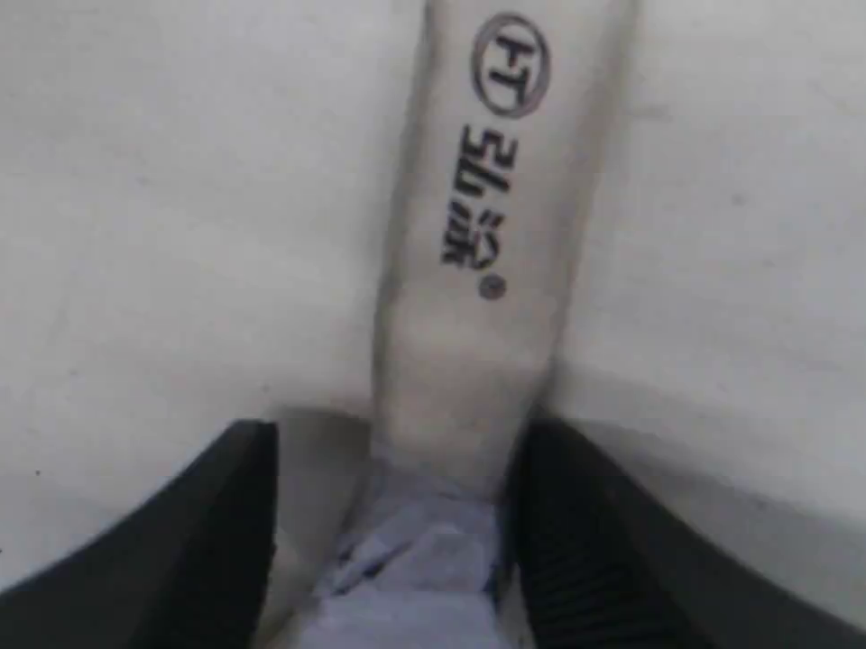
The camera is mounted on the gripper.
Q1. Could you work out the full three-part move from my fingertips to the printed handle near (x=477, y=226) (cm)? Positive means left and up and forward.
A1. (-0.9, 4.1, -0.4)

